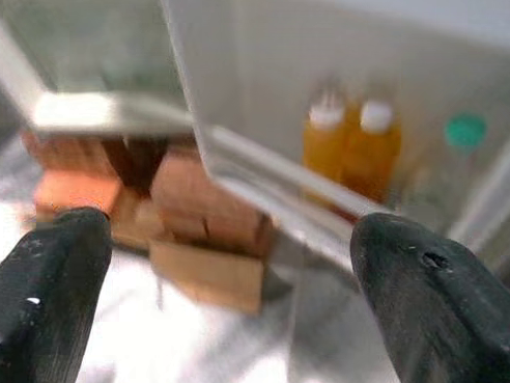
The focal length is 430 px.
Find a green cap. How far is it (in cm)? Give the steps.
Position in the image: (465, 128)
Edge pixels: (465, 113), (465, 149)
Span in pixels = 149 - 113 = 36 px
Actual span: about 3.1 cm
Depth = focal length * actual span / span in pixels = 430 * 3.1 / 36 = 37.0 cm
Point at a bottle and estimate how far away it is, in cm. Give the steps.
Position in the image: (371, 153)
Edge pixels: (348, 140), (397, 156)
Span in pixels = sqrt((397 - 348)^2 + (156 - 140)^2) = 52 px
Actual span: about 5.2 cm
Depth = focal length * actual span / span in pixels = 430 * 5.2 / 52 = 43.0 cm
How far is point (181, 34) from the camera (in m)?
0.44
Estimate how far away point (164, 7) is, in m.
0.42
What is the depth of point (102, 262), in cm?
9.4
